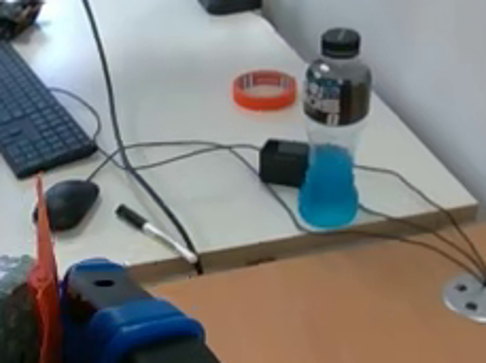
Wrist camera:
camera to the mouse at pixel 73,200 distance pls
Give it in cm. Somewhere near 100.5 centimetres.
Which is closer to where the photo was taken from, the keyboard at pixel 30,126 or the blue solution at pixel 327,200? Going with the blue solution.
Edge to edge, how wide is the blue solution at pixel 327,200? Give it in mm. Just about 59 millimetres.
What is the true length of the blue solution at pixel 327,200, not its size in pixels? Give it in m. Around 0.095 metres, longest side.
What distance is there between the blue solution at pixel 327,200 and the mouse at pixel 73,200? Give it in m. Around 0.300 metres.
